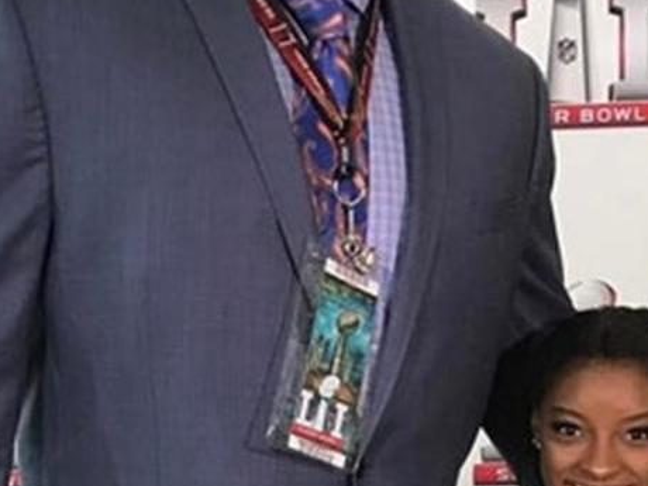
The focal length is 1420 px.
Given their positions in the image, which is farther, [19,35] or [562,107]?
[562,107]

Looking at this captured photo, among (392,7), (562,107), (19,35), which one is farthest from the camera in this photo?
(562,107)

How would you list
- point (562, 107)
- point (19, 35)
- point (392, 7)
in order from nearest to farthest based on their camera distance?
point (19, 35)
point (392, 7)
point (562, 107)

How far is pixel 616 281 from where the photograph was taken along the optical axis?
5.97 feet

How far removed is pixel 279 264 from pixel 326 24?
0.68 ft

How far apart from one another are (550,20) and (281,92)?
816 mm

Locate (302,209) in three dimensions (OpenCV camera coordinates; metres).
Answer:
(-0.02, -0.02, 1.03)

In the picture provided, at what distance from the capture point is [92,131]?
101 cm

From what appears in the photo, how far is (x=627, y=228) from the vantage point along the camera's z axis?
5.93ft

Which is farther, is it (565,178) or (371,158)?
(565,178)

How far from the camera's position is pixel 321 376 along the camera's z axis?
1.07 metres

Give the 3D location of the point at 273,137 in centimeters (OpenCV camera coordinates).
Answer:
(-4, -8, 103)

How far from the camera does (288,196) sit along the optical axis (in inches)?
40.4

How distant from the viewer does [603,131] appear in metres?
1.80

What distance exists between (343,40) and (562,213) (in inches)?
29.9

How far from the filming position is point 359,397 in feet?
3.56

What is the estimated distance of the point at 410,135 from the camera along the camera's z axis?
1.12 m

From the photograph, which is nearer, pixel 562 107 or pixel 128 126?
pixel 128 126

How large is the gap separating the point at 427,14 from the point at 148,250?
0.35m

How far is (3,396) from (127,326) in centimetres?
10

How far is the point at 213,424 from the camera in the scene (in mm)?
1043

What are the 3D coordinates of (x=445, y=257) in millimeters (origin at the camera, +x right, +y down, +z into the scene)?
(96, 11, 1123)

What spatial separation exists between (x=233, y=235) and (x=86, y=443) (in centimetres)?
19
